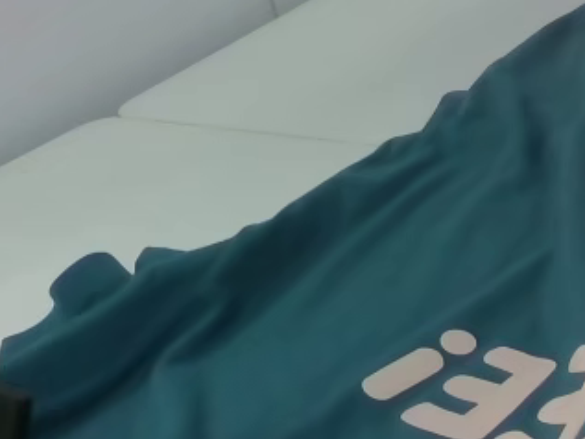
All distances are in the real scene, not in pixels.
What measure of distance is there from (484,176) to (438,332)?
0.463ft

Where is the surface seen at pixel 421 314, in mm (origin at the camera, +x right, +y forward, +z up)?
(53, 466, -39)

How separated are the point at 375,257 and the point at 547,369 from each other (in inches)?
5.06

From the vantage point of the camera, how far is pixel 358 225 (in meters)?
0.556

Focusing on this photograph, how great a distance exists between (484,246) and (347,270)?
61 millimetres

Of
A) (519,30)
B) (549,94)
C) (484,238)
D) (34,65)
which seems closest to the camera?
(484,238)

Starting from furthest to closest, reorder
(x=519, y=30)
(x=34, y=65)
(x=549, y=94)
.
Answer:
(x=34, y=65) > (x=519, y=30) > (x=549, y=94)

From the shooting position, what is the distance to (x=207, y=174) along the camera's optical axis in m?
0.708

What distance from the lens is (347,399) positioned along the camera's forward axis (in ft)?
1.393

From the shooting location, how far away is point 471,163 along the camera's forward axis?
585 millimetres

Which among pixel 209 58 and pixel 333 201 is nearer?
pixel 333 201

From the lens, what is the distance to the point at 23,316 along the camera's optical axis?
0.595 m

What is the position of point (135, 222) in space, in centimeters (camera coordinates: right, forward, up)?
(-9.5, 67.0, -0.2)

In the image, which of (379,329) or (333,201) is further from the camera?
(333,201)

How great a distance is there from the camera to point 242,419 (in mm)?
430

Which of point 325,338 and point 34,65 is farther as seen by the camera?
point 34,65

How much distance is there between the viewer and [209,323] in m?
0.499

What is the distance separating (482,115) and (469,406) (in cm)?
26.2

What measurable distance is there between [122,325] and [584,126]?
249mm

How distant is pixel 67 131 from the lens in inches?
35.35

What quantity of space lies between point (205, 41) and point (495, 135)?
451 millimetres

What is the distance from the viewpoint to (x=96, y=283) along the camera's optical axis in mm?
528

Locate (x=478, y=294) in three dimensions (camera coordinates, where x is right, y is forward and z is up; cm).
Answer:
(7.6, 46.7, -3.1)
